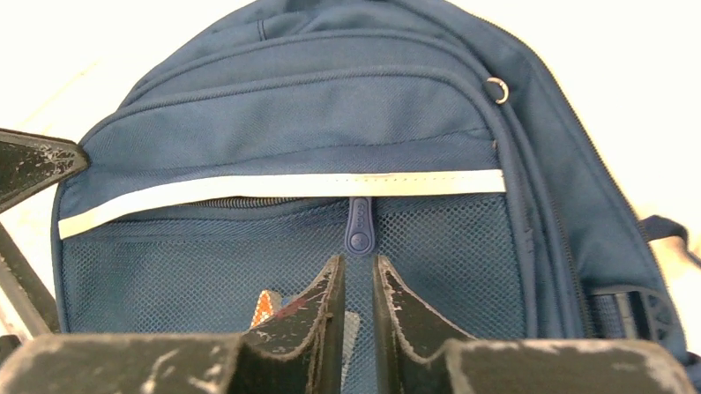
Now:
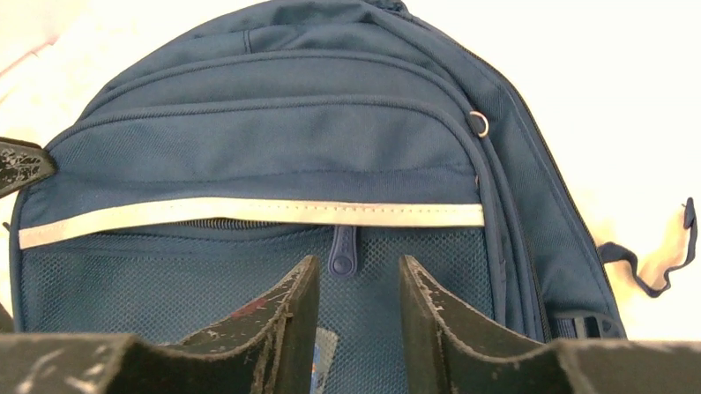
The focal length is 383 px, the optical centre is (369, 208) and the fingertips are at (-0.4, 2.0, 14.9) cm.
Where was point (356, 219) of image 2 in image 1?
[369, 191]
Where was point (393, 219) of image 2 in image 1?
[407, 188]
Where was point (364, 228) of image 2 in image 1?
[378, 201]
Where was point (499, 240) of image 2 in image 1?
[523, 207]
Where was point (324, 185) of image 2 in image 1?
[335, 158]
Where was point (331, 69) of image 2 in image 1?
[342, 47]
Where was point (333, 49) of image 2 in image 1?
[345, 29]
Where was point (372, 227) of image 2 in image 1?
[386, 199]
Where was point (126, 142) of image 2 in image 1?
[149, 131]
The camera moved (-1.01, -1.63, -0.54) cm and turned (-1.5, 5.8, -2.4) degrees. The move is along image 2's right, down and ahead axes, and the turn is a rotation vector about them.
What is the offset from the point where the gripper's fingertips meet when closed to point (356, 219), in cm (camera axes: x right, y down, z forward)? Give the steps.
In image 1: (369, 191)
Lens distortion: small
Without the rotation = (369, 191) rotated by (1.5, -5.8, 2.4) degrees = (331, 180)
Parallax in y = 180 - 219 = -39 px
Pixels from centre = 180 - 208 = -28 px
Depth = (focal length * move down - pixels from centre * move ahead) / parallax = (383 * (-1.63) - (-28) * (-0.54)) / (-39) = (-624.29 - 15.12) / (-39) = -639.41 / (-39) = 16.4 cm
Right of the camera = (x - centre x) * depth / focal length = (356 - 369) * 16.4 / 383 = -0.6 cm
Down from the camera = (y - centre y) * depth / focal length = (219 - 208) * 16.4 / 383 = 0.5 cm
Offset = (right, down, depth) - fingertips = (-0.6, 0.5, 16.4) - (-0.4, 2.0, 14.9) = (-0.2, -1.5, 1.5) cm
Between the fingers? no
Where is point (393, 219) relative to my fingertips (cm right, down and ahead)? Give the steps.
In image 1: (407, 188)
Lens distortion: small
Without the rotation = (407, 188) rotated by (1.5, -5.8, 2.4) degrees = (369, 179)
Parallax in y = 179 - 219 = -40 px
Pixels from centre = 179 - 208 = -29 px
Depth = (focal length * move down - pixels from centre * move ahead) / parallax = (383 * (-1.63) - (-29) * (-0.54)) / (-40) = (-624.29 - 15.66) / (-40) = -639.95 / (-40) = 16.0 cm
Right of the camera = (x - centre x) * depth / focal length = (393 - 369) * 16.0 / 383 = 1.0 cm
Down from the camera = (y - centre y) * depth / focal length = (219 - 208) * 16.0 / 383 = 0.5 cm
Offset = (right, down, depth) - fingertips = (1.0, 0.5, 16.0) - (-0.4, 2.0, 14.9) = (1.4, -1.5, 1.1) cm
Between the fingers? no
